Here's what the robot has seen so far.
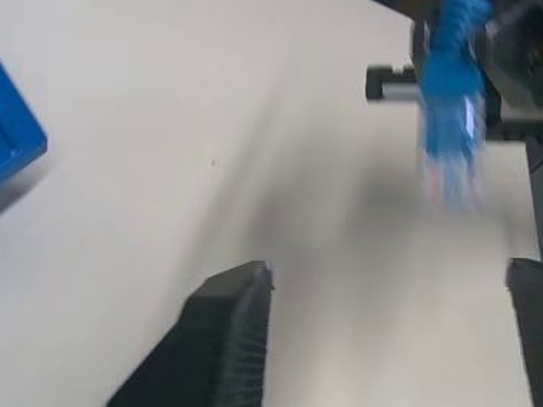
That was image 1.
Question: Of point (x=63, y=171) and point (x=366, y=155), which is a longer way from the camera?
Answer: point (x=366, y=155)

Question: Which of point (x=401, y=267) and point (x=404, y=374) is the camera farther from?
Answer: point (x=401, y=267)

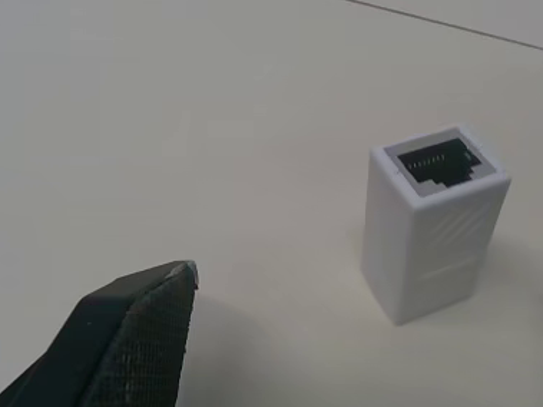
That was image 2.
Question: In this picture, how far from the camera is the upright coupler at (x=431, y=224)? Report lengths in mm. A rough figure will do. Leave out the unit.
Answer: 97

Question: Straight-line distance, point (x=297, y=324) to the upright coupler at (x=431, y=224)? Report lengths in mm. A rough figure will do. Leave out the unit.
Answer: 39

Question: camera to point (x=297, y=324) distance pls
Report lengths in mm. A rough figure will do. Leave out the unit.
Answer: 120

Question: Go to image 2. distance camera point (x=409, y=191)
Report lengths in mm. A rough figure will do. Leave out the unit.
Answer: 95

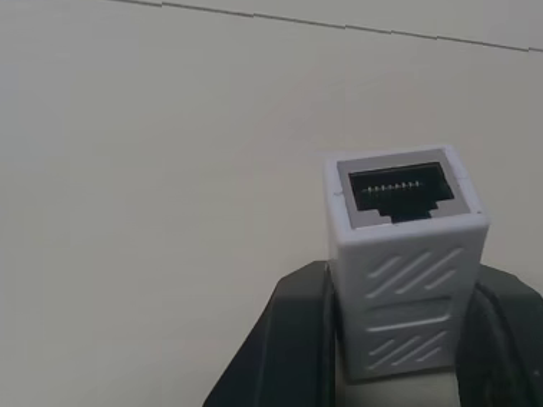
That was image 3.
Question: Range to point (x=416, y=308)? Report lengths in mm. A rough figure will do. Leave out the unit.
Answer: 81

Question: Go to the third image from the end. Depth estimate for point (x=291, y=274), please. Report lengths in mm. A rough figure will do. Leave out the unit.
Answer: 257

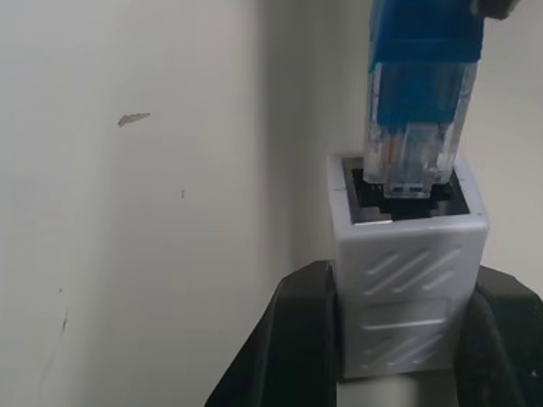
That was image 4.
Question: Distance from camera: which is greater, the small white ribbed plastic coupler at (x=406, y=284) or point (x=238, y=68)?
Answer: point (x=238, y=68)

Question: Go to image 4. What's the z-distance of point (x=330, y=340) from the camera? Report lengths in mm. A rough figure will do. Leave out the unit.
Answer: 70

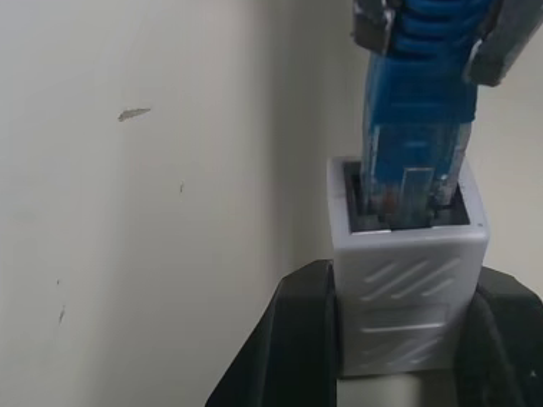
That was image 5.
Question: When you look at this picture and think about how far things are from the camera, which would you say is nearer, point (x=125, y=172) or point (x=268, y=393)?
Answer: point (x=268, y=393)

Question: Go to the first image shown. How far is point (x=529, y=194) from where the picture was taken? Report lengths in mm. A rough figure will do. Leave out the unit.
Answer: 405

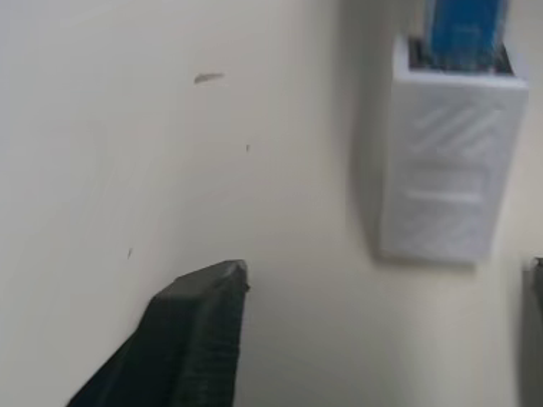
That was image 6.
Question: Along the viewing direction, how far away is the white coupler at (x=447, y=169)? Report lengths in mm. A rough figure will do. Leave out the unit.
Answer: 88

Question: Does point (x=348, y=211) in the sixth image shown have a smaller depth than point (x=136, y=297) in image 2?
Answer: No.

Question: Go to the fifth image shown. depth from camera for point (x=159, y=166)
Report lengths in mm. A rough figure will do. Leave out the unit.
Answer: 119

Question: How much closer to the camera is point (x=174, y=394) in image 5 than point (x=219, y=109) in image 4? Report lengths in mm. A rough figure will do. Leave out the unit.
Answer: 31

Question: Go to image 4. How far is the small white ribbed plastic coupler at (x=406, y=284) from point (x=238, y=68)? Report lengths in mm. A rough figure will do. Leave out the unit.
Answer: 74

